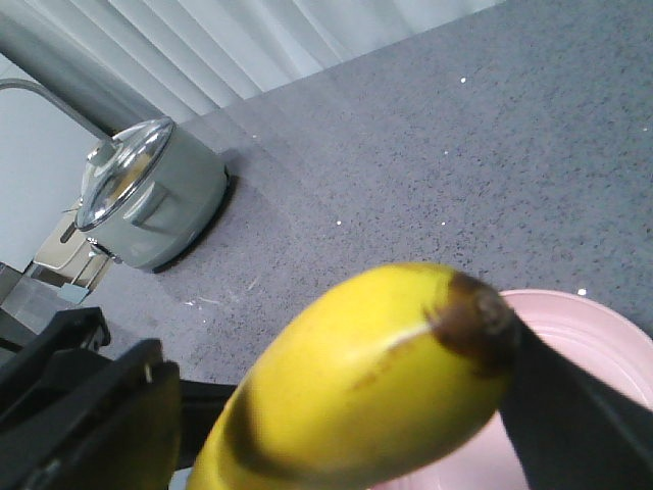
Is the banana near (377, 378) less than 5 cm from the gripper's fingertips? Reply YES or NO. YES
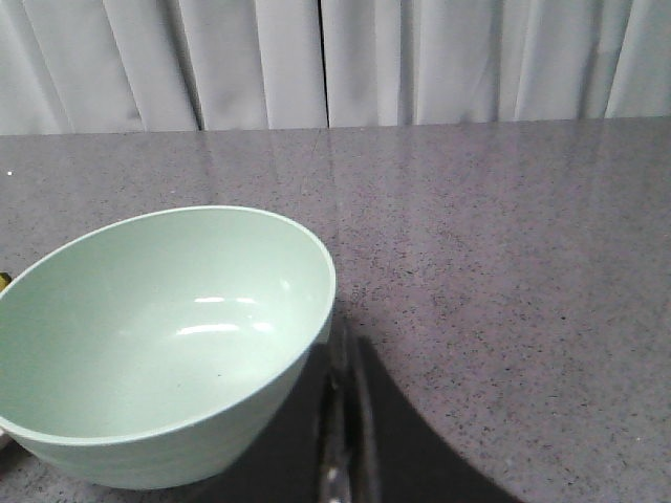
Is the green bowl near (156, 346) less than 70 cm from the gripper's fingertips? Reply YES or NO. YES
